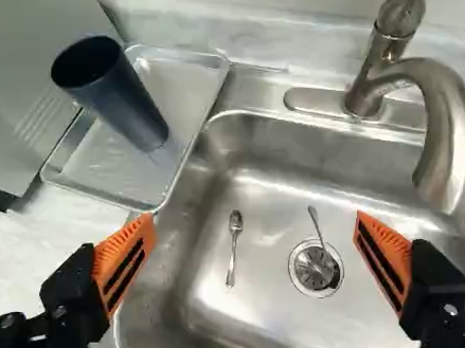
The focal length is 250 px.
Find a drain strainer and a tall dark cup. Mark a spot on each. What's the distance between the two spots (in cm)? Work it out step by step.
Drain strainer: pixel (317, 270), depth ~ 52.5 cm
Tall dark cup: pixel (92, 71), depth ~ 34.8 cm
Difference in the image plane ~ 49.9 cm
Depth difference = 52.5 - 34.8 = 17.7 cm
Total distance = sqrt(difference in the image plane**2 + depth difference**2) = sqrt(49.9**2 + 17.7**2) = 52.9 cm
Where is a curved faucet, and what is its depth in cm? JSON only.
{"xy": [452, 172], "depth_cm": 18.2}
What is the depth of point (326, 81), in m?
0.471
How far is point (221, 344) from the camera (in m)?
0.449
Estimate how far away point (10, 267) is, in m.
0.379
